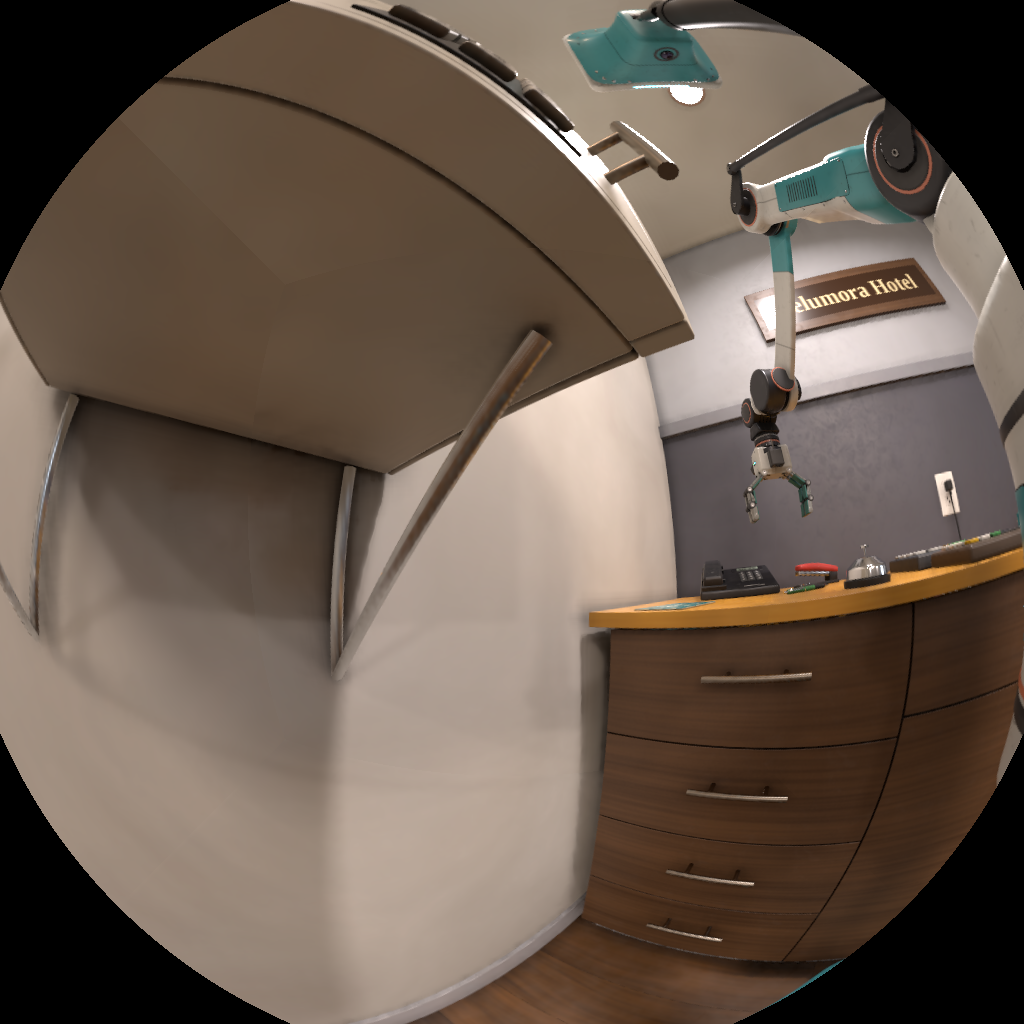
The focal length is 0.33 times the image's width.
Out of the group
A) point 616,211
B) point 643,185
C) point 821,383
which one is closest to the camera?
point 616,211

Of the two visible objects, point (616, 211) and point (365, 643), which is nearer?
point (616, 211)

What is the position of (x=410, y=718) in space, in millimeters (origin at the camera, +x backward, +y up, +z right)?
(-305, -223, -110)

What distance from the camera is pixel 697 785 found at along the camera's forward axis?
1.140ft

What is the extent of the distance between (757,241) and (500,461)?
1.599 metres

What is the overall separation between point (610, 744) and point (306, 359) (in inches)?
25.73

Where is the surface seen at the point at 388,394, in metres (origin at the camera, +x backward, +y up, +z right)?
(-0.190, 0.073, -0.076)

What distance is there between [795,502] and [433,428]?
1.050m

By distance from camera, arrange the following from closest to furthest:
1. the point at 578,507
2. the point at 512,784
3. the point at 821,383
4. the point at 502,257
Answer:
the point at 502,257 → the point at 512,784 → the point at 578,507 → the point at 821,383

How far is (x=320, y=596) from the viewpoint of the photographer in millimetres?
269

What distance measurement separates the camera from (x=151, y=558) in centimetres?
15.6

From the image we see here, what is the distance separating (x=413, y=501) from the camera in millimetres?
362

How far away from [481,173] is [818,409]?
1.198 metres

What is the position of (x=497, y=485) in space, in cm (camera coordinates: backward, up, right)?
(-46.3, 3.7, -2.0)

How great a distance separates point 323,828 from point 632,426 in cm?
106.0

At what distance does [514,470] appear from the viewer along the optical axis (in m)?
0.494

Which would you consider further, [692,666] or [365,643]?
[692,666]

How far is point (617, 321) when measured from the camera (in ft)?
0.428

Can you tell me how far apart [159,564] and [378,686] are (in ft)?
0.782

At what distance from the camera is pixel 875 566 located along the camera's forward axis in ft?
0.925

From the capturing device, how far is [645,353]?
150mm

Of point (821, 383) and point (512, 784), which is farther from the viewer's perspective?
point (821, 383)

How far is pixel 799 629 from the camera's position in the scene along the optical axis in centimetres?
31.9
